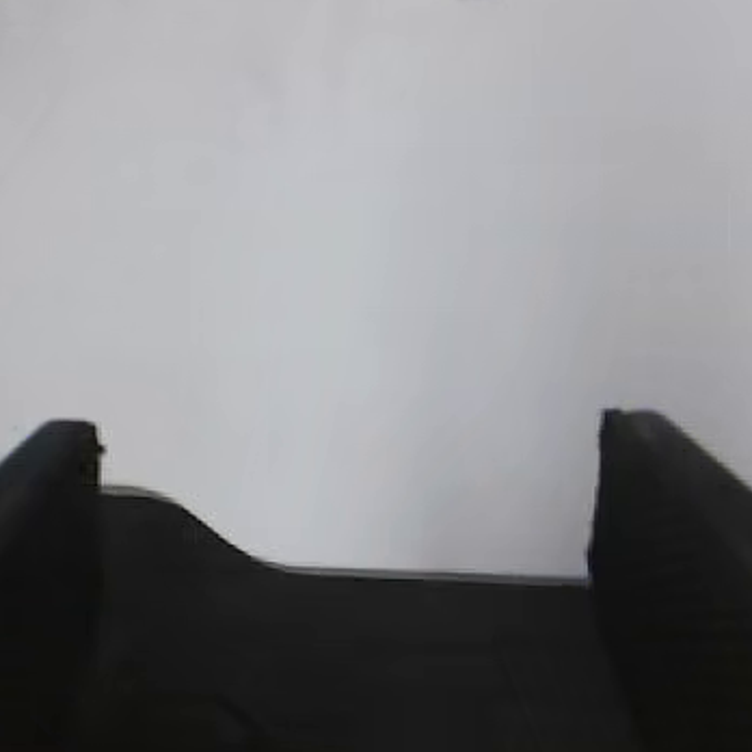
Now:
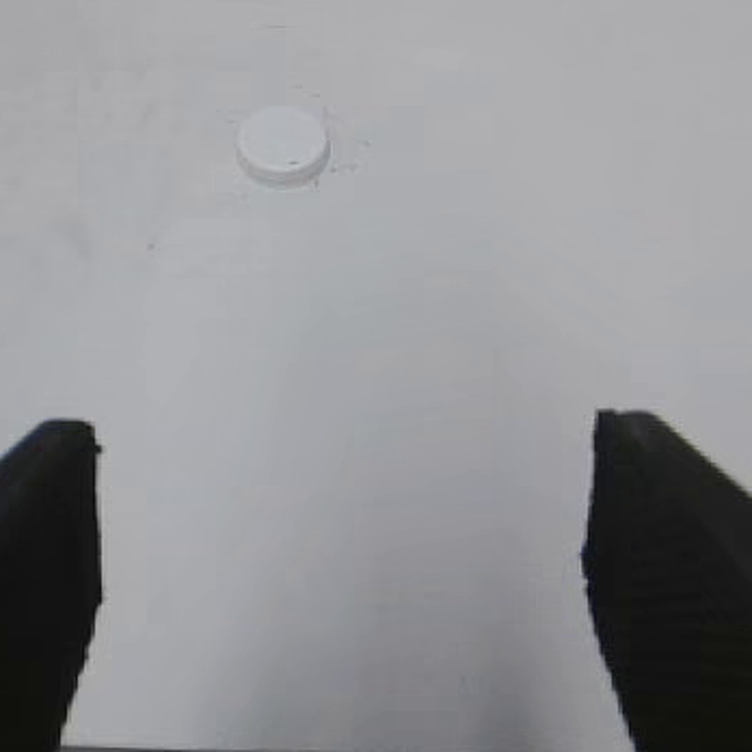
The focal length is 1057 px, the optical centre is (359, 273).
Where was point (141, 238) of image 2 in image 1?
[328, 66]
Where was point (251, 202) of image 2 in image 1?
[438, 16]
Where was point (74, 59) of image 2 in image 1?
out of view
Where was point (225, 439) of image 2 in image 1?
[430, 271]
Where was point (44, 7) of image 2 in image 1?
out of view
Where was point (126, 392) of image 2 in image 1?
[327, 228]
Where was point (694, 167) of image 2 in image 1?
out of view
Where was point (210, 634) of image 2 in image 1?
[429, 462]
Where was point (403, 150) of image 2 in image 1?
out of view
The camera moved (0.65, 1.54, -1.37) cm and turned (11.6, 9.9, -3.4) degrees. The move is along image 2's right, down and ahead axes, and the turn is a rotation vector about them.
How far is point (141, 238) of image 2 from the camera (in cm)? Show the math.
Same point in image 1: (328, 66)
Lens distortion: small
Without the rotation = (328, 66) rotated by (-11.6, -9.9, 3.4) degrees = (150, 274)
Shift in y = 274 − 238 = 36 px
Pixels from centre = 274 − 273 = 1 px
Depth = (focal length × move down − pixels from centre × move ahead) / shift = (1057 × 1.54 − 1 × (-1.37)) / 36 = (1627.78 − (-1.37)) / 36 = 1629.15 / 36 = 45.3 cm
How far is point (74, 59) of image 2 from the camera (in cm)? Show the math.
Same point in image 1: out of view, so can't triangulate
Estimated depth ≈ 51.7 cm
